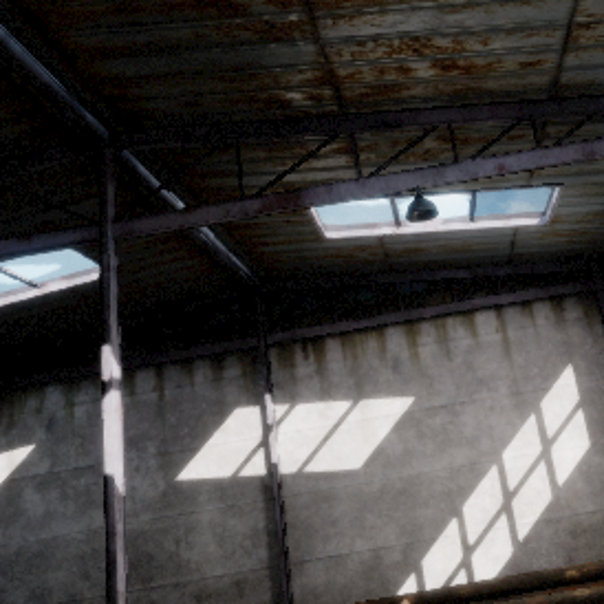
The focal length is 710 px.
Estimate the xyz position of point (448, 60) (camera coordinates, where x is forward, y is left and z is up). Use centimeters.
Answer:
(786, -171, 282)

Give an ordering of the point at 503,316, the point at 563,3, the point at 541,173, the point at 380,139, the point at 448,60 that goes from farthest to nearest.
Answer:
1. the point at 503,316
2. the point at 541,173
3. the point at 380,139
4. the point at 448,60
5. the point at 563,3

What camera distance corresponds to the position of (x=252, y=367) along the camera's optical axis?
16897 millimetres

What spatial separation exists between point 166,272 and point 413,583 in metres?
8.27

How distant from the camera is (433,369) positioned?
1598cm

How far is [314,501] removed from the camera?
52.2 ft

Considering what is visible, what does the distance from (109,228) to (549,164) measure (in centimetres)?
565

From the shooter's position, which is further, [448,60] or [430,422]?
[430,422]

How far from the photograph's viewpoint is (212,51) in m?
7.88

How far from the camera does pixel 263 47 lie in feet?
25.4

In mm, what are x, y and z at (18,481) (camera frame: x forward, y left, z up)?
(17434, 6122, -3915)

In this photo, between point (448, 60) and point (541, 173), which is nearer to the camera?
point (448, 60)

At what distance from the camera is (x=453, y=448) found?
15.5m

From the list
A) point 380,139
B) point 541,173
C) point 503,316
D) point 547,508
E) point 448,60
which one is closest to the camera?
point 448,60

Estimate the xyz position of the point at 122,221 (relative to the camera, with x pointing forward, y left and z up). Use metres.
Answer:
(9.44, 2.22, 1.06)

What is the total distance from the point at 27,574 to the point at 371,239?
1039cm

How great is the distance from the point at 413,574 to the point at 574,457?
421 cm

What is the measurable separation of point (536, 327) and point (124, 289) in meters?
9.10

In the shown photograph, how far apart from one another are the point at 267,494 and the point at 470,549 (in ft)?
14.9

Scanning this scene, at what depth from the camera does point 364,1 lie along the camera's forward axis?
6889 millimetres

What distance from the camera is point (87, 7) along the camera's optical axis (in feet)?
23.7

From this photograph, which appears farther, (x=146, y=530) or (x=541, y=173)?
(x=146, y=530)

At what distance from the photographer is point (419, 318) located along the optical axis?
16135 millimetres
